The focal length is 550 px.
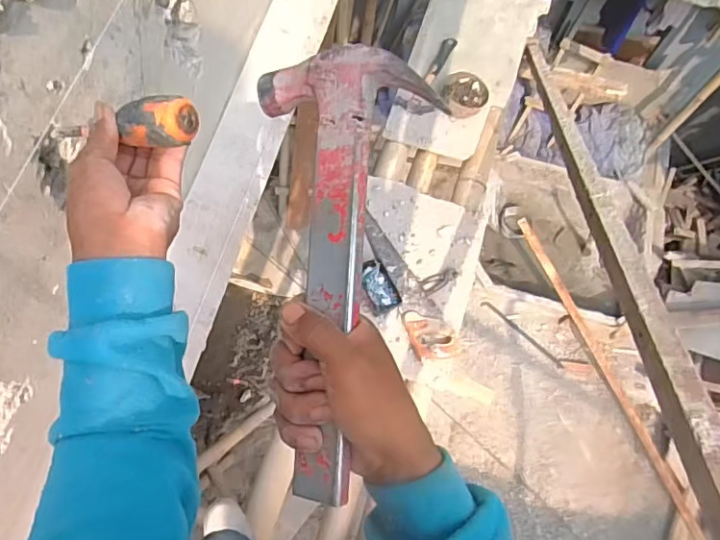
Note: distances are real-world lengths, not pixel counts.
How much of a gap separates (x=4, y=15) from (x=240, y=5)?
0.442 metres

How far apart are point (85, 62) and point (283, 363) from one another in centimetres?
33.3

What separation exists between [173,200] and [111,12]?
0.231m

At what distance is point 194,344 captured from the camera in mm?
710

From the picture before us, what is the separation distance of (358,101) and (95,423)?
0.806ft

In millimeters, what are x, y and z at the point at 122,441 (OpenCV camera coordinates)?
(-135, 98, 303)

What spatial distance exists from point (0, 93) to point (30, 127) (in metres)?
0.039

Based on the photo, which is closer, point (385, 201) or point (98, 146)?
point (98, 146)

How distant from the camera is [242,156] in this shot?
0.788 meters

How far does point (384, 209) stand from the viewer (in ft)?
5.079

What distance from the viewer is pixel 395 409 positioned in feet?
1.028

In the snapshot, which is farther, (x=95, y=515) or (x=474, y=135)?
(x=474, y=135)

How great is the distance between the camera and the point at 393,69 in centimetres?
33.0

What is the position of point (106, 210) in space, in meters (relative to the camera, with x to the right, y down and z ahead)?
(-0.159, -0.037, 0.333)

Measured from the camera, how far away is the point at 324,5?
902 millimetres

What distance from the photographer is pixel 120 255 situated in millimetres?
333

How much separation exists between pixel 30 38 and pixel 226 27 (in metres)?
0.374

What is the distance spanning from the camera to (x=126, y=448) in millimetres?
304

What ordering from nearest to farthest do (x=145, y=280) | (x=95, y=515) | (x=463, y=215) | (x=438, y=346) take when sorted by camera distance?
(x=95, y=515), (x=145, y=280), (x=438, y=346), (x=463, y=215)

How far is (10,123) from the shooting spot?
1.296ft

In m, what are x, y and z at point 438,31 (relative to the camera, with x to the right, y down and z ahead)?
(0.250, -0.764, 1.780)

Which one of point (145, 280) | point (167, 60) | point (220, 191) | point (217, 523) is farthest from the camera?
point (217, 523)

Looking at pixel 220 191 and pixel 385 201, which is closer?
pixel 220 191
